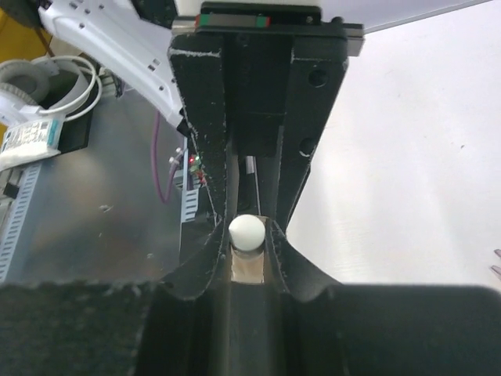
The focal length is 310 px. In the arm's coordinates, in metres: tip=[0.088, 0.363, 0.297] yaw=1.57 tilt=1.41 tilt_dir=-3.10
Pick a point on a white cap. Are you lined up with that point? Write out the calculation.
White cap: at (246, 229)
Spot straight below the gripper: (305, 313)
Offset right in the picture: about 0.004 m
Offset up in the picture: about -0.010 m (measured parallel to the ground, though from here the point appears above the landing spot)
Picture right, in the arm's axes = (cos(yaw), sin(yaw)) = (cos(1.57), sin(1.57)) = (0.001, 1.000)
Picture up, in the arm's axes = (-sin(yaw), cos(yaw)) = (-1.000, 0.001)
Move = offset right * picture right + offset up * picture up = 0.004 * (0.001, 1.000) + (-0.010) * (-1.000, 0.001) = (0.010, 0.004) m
New position = tip + move = (0.088, 0.363) + (0.010, 0.004) = (0.098, 0.367) m
Distance to move = sqrt(0.010^2 + 0.004^2) = 0.011 m
Lined up (within 0.02 m)? 0.011 < 0.02, so yes
